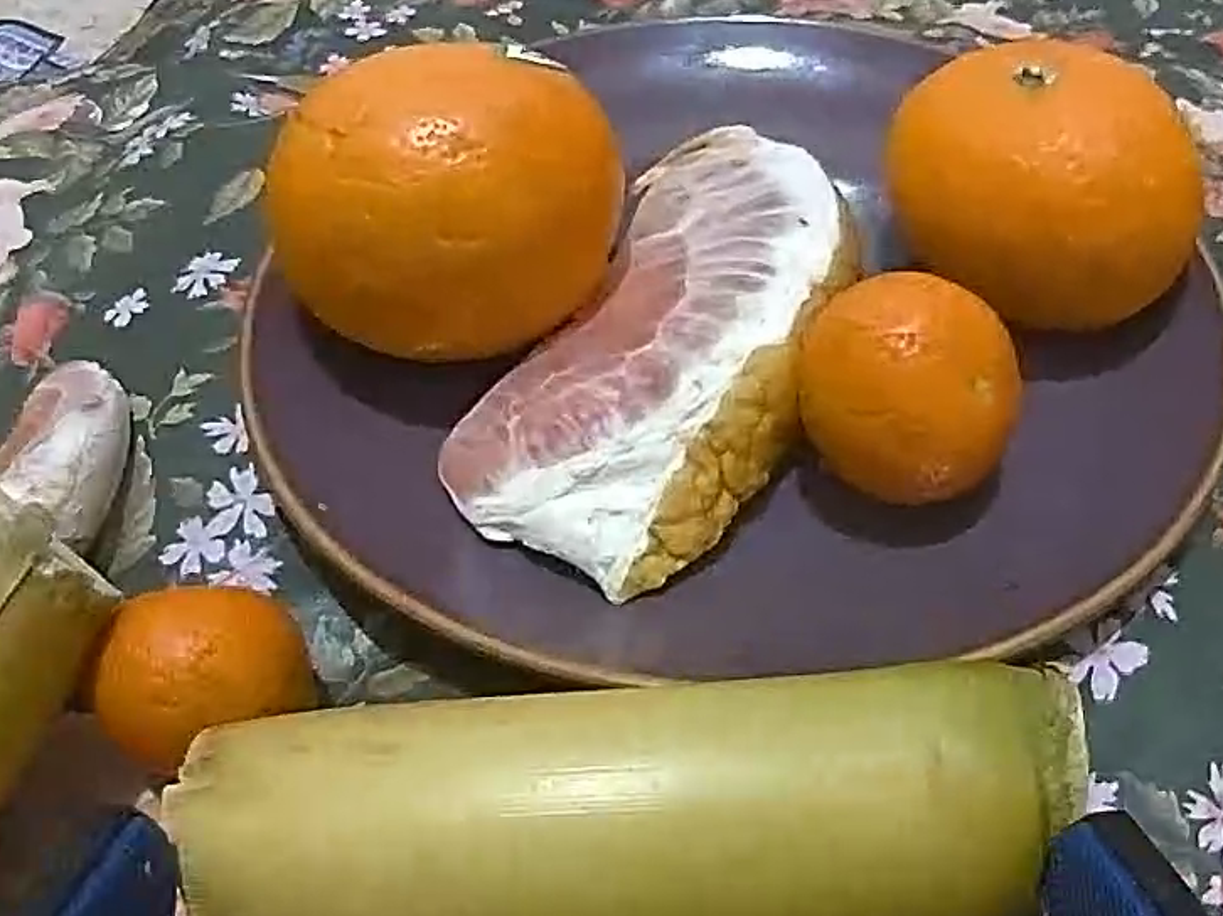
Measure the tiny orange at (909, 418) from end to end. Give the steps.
Actual span ≈ 3.6 cm
Endpoints: (909, 271), (909, 504)
Span in the image = 504 − 271 = 233 px
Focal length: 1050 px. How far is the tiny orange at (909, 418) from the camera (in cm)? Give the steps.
Depth = focal length × actual span / span in the image = 1050 × 3.6 / 233 = 16.2 cm
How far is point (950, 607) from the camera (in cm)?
15.0
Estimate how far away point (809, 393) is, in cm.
15.8
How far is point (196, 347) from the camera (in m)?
0.20
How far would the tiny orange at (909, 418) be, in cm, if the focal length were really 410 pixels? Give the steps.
Depth = focal length × actual span / span in the image = 410 × 3.6 / 233 = 6.3 cm
